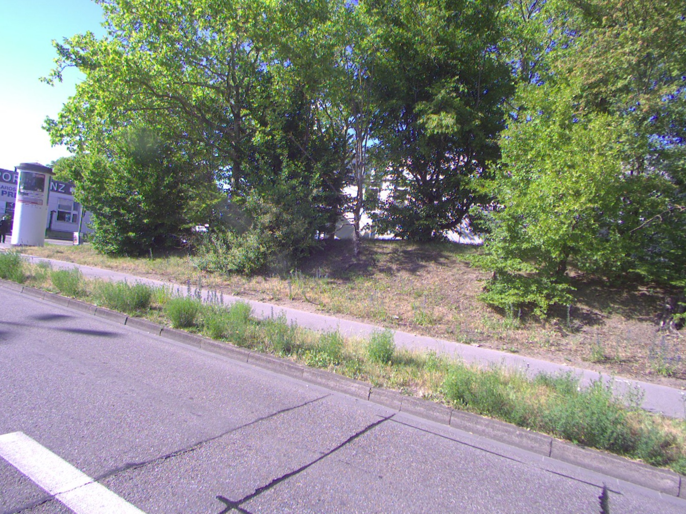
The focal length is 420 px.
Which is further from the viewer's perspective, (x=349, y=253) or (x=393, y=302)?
(x=349, y=253)

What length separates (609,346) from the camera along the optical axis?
8553 mm

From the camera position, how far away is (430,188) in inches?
620

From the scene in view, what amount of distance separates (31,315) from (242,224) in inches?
327

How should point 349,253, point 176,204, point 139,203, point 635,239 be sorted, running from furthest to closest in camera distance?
1. point 176,204
2. point 139,203
3. point 349,253
4. point 635,239

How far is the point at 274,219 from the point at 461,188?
5.95 m

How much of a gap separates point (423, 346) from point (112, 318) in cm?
589

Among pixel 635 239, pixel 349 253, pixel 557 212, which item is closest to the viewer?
pixel 557 212

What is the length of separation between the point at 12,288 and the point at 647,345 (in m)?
14.0

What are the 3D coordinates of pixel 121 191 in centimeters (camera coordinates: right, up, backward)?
(-878, 249, -1656)

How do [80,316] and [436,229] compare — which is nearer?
[80,316]

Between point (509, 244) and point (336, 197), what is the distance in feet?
26.0

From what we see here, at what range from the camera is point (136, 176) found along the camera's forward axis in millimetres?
15951

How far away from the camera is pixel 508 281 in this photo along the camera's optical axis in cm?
1045

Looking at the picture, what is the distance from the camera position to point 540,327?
31.3ft

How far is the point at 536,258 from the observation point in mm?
12985

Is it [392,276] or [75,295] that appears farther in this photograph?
[392,276]

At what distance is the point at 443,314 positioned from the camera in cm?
1034

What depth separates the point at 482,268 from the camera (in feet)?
36.2

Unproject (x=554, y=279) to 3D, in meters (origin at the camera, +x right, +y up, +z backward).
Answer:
(5.00, -0.53, -10.20)

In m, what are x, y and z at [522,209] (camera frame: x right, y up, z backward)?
(4.01, 1.02, -9.67)

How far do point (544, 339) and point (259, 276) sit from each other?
334 inches

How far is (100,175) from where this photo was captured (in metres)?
17.0
